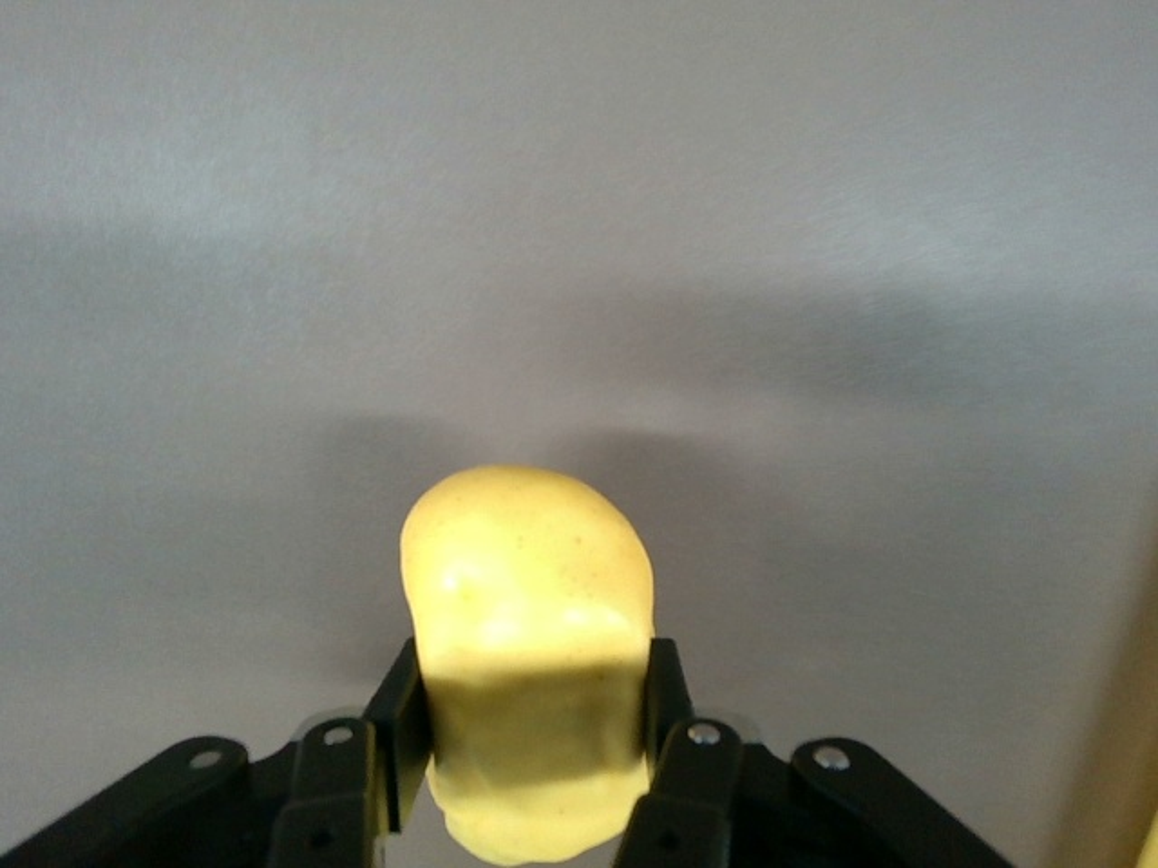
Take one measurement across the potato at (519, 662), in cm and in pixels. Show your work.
True size ≈ 4.6 cm
Opposite edges: (422, 676), (650, 645)
Apparent size = √((650 - 422)² + (676 - 645)²) = 230 px
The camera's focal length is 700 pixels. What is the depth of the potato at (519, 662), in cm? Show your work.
Depth = focal length · true size / apparent size = 700 · 4.6 / 230 = 14.0 cm
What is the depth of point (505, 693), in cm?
13.5
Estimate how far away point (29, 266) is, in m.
0.20
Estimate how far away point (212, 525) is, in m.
0.22
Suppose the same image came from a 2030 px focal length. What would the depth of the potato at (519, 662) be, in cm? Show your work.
Depth = focal length · true size / apparent size = 2030 · 4.6 / 230 = 40.6 cm
